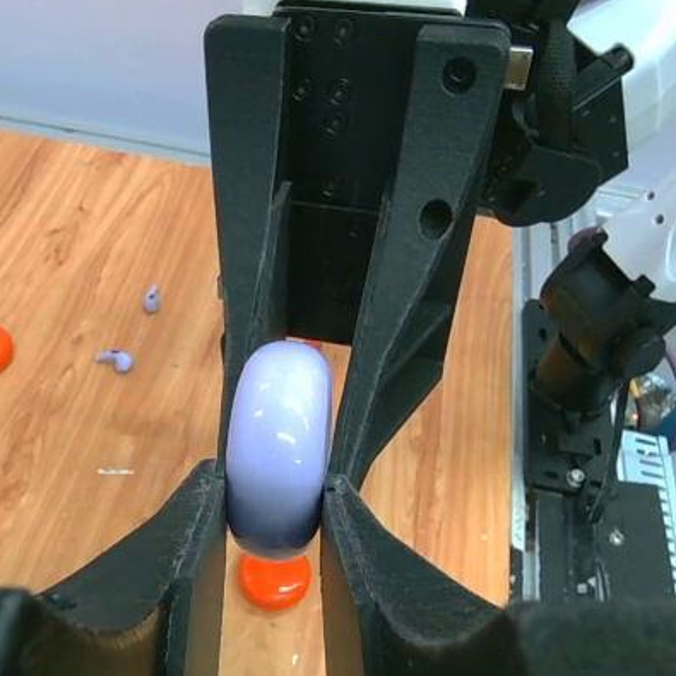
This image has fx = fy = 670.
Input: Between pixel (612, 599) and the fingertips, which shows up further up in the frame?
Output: the fingertips
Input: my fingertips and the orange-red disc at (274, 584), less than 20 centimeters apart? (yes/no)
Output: no
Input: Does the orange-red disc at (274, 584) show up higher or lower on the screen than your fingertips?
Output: lower
